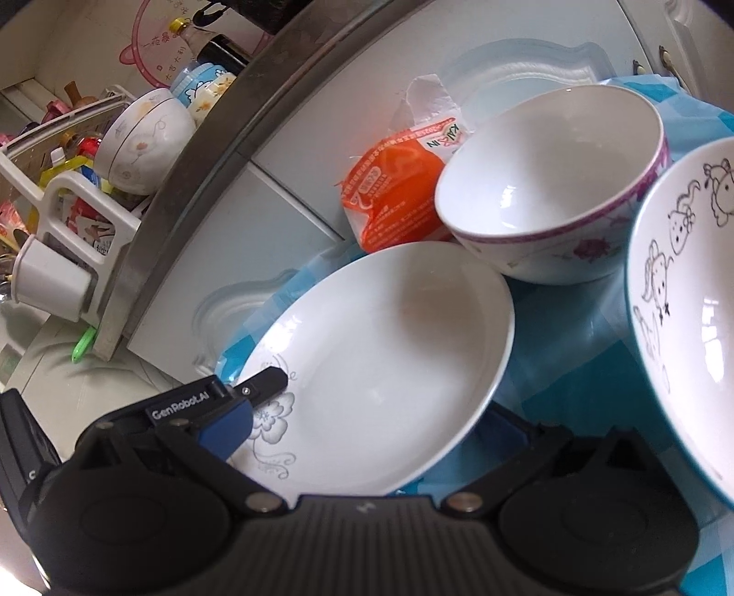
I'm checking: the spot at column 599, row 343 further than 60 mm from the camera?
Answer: yes
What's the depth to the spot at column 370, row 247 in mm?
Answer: 244
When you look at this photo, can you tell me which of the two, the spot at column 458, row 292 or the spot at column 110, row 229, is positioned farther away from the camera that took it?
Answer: spot at column 110, row 229
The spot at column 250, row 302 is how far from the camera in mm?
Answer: 398
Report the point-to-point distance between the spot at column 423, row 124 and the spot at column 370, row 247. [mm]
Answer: 99
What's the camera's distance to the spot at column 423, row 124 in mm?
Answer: 210
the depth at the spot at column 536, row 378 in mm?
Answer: 137
